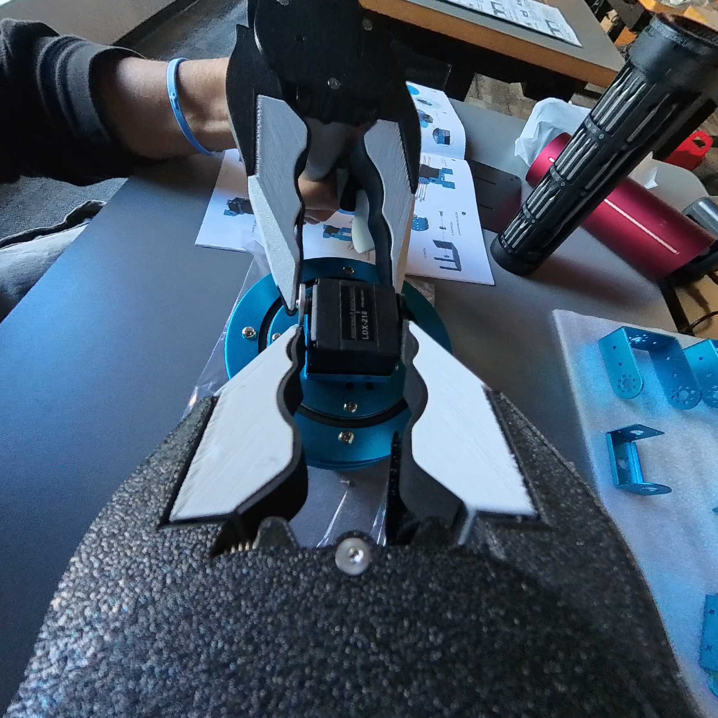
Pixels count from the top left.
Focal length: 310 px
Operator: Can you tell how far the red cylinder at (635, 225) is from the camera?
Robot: 339 millimeters
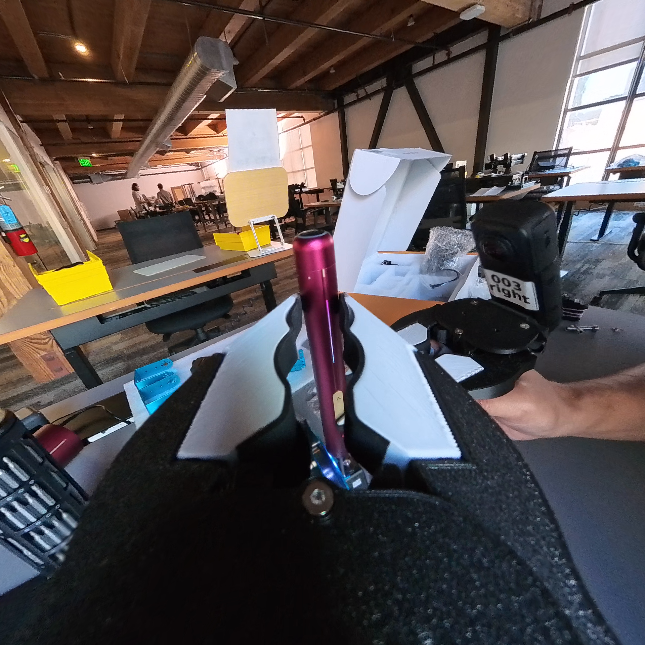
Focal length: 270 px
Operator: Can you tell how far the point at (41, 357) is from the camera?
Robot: 1964 millimeters
